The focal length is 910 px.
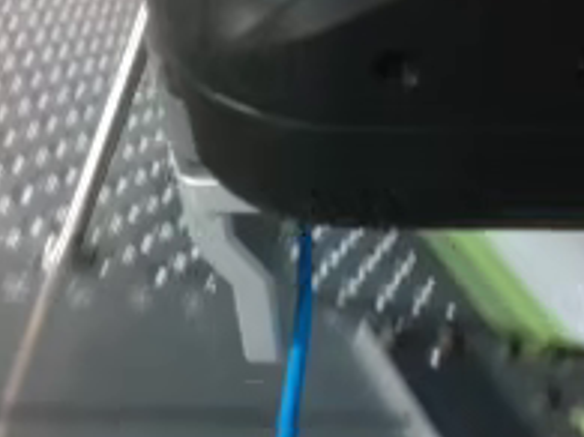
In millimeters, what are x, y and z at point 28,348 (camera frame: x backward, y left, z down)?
(-272, 76, 38)

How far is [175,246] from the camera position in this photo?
355 mm

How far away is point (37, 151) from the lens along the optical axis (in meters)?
0.374

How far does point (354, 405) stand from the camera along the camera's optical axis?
0.312m

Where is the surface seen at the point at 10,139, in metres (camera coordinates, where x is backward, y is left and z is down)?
(-0.376, 0.110, -0.031)

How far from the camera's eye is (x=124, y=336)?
296 mm

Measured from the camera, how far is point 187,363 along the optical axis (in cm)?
29.6

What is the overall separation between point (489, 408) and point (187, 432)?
0.429ft

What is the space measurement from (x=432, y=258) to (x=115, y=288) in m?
0.184

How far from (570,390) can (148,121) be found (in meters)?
0.231

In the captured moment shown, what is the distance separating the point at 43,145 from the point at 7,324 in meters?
0.120

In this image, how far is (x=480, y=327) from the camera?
15.83 inches

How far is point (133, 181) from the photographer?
38.4 cm

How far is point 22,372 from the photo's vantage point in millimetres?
263

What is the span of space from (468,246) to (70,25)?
0.241 m

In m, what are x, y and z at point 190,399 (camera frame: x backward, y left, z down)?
(-0.281, 0.031, 0.056)

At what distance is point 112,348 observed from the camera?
0.287 m
